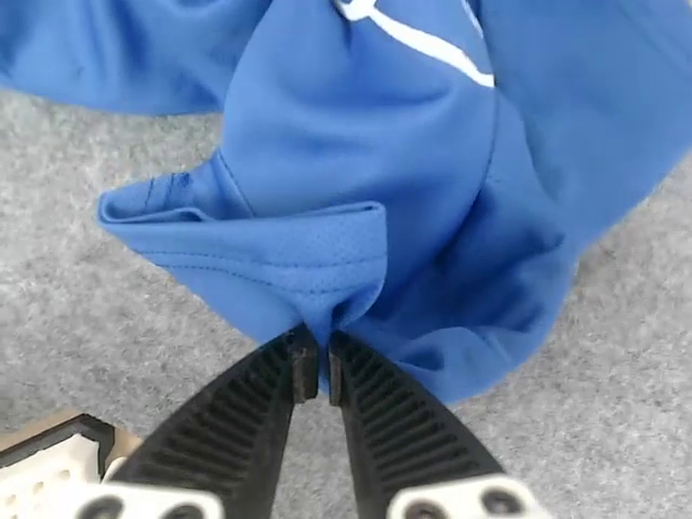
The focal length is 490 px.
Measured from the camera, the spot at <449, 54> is 15.3 cm away.
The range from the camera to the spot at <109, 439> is 19.6 cm.
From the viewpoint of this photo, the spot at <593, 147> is 17.4 cm away.
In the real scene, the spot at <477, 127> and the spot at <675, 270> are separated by 12.5 cm, point to point.
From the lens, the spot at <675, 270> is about 21.6 cm away.
